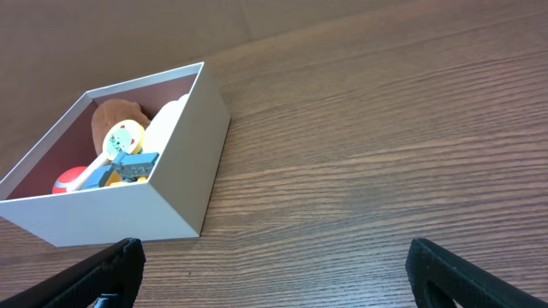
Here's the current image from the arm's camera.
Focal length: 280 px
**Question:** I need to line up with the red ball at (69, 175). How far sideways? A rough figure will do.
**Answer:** Left: 9 in

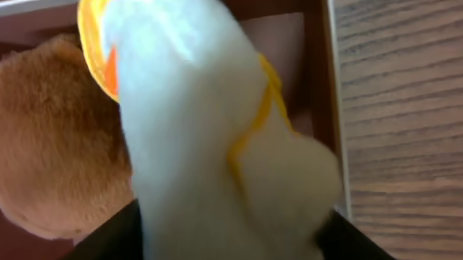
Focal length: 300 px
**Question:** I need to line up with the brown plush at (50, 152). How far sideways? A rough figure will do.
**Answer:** Left: 3 in

